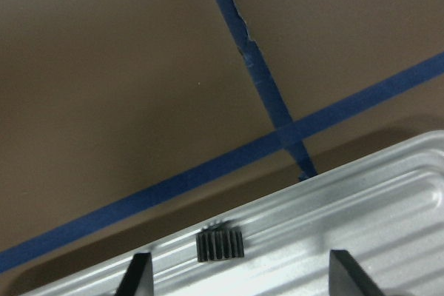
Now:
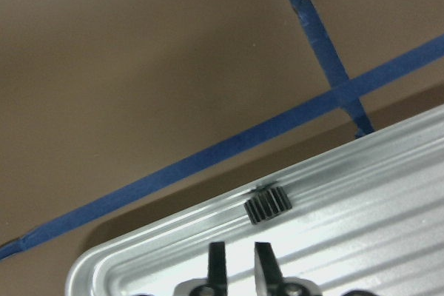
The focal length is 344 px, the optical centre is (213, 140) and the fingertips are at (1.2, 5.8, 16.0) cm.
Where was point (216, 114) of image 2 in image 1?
[158, 152]
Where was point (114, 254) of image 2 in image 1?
out of view
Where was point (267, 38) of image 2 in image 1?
[212, 77]
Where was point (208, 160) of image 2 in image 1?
[148, 200]
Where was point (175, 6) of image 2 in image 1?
[120, 42]
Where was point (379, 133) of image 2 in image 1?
[324, 175]
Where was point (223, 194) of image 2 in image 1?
[168, 236]
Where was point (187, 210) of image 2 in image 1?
[126, 254]
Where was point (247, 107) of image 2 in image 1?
[190, 146]
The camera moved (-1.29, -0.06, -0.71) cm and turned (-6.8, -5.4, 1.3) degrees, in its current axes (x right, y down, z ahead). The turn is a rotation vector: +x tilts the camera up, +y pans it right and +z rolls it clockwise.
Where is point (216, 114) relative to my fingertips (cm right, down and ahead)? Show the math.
Same point in image 1: (158, 152)
Lens distortion: small
With the camera's turn undone = (158, 152) rotated by (6.8, 5.4, -1.3) degrees = (191, 112)
Shift in x = 191 - 216 = -25 px
Pixels from centre = 191 - 213 = -22 px
Depth = (focal length * move right - pixels from centre * move ahead) / shift = (344 * (-1.29) - (-22) * (-0.71)) / (-25) = (-443.76 - 15.62) / (-25) = -459.38 / (-25) = 18.4 cm
Right of the camera = (x - centre x) * depth / focal length = (216 - 213) * 18.4 / 344 = 0.2 cm
Down from the camera = (y - centre y) * depth / focal length = (114 - 140) * 18.4 / 344 = -1.4 cm
Offset = (right, down, depth) - fingertips = (0.2, -1.4, 18.4) - (1.2, 5.8, 16.0) = (-1.0, -7.2, 2.4) cm
Between the fingers? no
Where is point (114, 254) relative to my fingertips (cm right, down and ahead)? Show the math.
Same point in image 1: out of view, so can't triangulate
Depth ≈ 19.2 cm
Right of the camera = (x - centre x) * depth / focal length = (114 - 213) * 19.2 / 344 = -5.5 cm
Down from the camera = (y - centre y) * depth / focal length = (254 - 140) * 19.2 / 344 = 6.4 cm
Offset = (right, down, depth) - fingertips = (-5.5, 6.4, 19.2) - (1.2, 5.8, 16.0) = (-6.7, 0.6, 3.2) cm
Between the fingers? no
